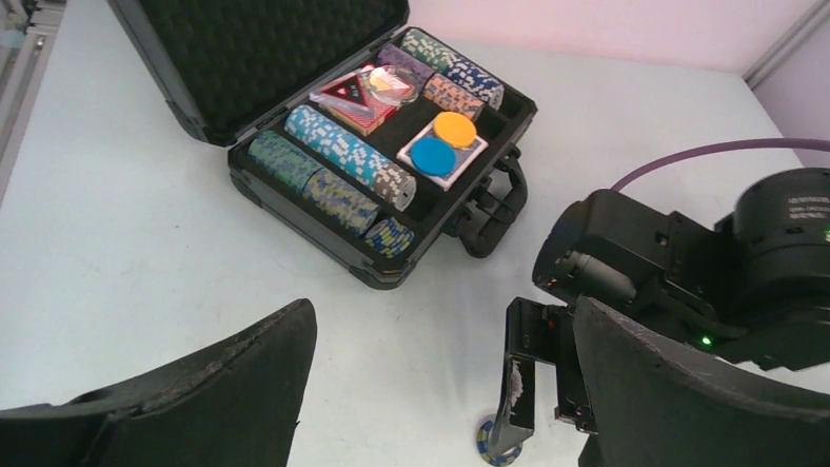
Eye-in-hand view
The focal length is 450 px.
Distance from the claw tips to the case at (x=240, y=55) is estimated at 40.1 centimetres.
